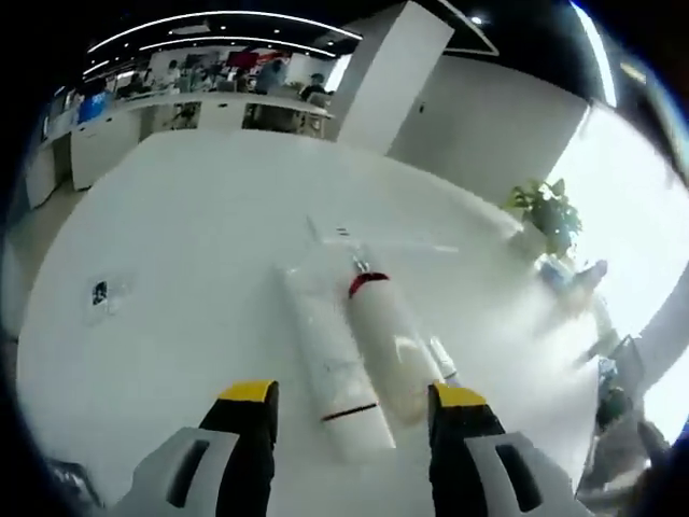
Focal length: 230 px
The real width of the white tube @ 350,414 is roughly 4.0 cm.
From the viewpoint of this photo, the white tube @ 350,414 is 13.1 cm away.
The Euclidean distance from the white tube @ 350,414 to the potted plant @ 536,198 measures 96.8 cm.
